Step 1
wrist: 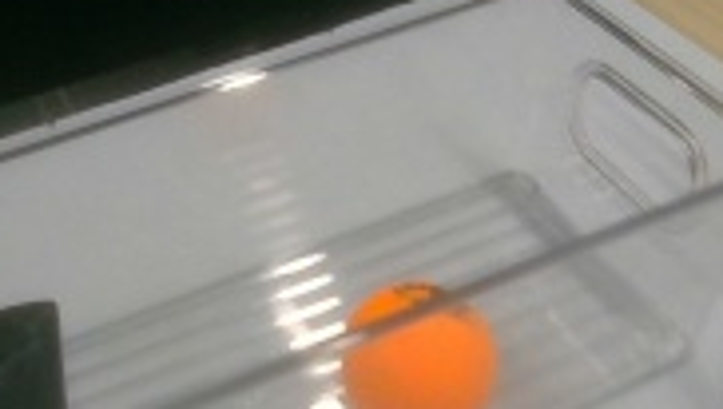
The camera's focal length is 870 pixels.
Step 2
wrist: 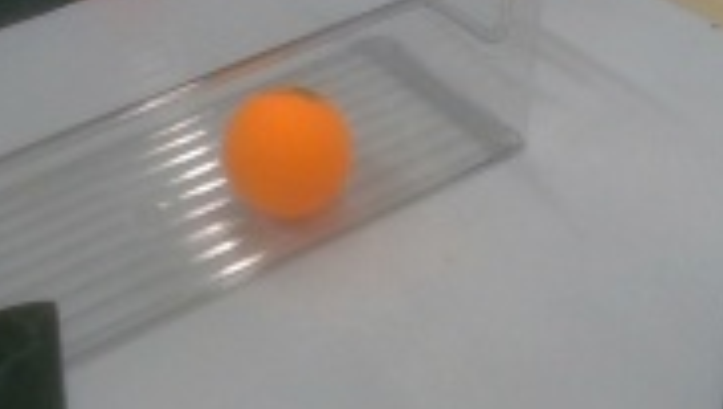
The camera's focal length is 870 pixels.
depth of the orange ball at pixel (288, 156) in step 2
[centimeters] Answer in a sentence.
I'd estimate 24.6cm.
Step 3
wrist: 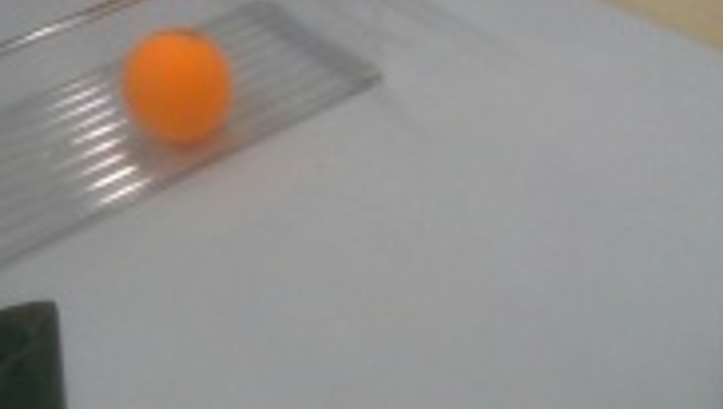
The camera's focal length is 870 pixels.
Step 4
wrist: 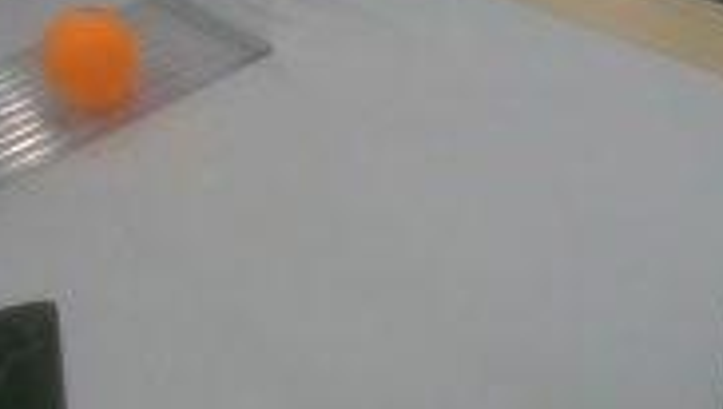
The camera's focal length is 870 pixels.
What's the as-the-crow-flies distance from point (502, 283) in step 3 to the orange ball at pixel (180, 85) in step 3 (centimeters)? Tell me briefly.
12.7cm or so.
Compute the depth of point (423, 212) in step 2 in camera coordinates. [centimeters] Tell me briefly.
About 28.4cm from the camera.
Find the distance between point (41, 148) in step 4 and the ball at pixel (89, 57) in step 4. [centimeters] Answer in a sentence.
They're about 4.2cm apart.
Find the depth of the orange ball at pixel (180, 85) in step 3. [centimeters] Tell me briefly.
About 29.6cm from the camera.
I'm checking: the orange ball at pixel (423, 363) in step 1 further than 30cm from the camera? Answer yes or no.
No
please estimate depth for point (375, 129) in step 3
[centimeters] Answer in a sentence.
It's roughly 33.5cm from the lens.
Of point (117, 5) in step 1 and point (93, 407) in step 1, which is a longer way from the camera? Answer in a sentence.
It would be point (117, 5) in step 1.
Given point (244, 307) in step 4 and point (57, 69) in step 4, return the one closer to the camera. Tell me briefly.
Point (244, 307) in step 4, I think.
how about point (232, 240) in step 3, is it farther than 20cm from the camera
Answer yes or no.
Yes
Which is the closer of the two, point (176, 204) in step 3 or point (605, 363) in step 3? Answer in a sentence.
That would be point (605, 363) in step 3.
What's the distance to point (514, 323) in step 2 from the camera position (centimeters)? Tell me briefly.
About 24.7cm.
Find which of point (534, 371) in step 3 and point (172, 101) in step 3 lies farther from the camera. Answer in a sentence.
Point (172, 101) in step 3 is the farther one.
